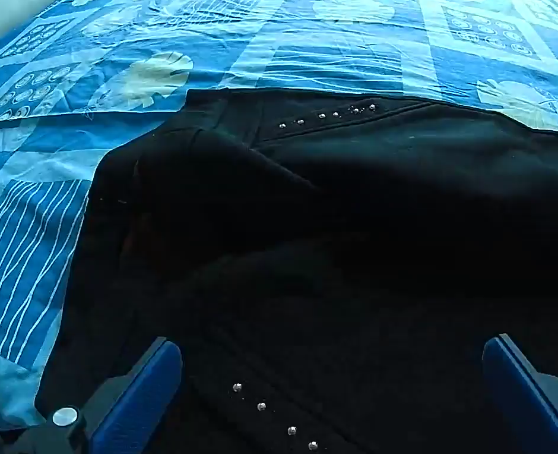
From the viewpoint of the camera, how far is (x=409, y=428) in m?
0.142

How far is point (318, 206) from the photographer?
0.688ft

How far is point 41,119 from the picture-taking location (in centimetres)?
36.7

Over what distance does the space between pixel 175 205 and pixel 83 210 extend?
0.092m

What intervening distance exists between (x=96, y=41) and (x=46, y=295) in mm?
472

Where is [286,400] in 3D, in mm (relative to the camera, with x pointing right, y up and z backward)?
(2, -80, -156)

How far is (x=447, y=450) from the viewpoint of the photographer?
132 millimetres

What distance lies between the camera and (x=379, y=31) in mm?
420

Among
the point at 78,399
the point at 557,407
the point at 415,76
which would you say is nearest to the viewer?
the point at 557,407

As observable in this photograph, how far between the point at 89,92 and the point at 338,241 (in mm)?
369

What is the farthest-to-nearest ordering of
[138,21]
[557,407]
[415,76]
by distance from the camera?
1. [138,21]
2. [415,76]
3. [557,407]

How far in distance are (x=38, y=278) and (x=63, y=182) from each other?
94mm

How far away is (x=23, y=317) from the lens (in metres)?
0.207

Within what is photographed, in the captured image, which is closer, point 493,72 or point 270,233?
point 270,233

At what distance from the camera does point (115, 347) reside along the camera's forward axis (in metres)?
0.180

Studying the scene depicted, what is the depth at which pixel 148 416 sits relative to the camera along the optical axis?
9.1 cm

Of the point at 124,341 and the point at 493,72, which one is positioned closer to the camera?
the point at 124,341

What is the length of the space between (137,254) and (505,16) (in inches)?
27.58

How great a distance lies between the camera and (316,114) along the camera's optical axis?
287 mm

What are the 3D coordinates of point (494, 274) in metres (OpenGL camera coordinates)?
(0.125, -0.028, -0.187)

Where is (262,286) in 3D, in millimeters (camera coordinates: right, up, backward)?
(-9, -31, -188)

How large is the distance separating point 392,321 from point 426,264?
0.041 meters

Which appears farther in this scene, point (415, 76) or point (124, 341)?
point (415, 76)
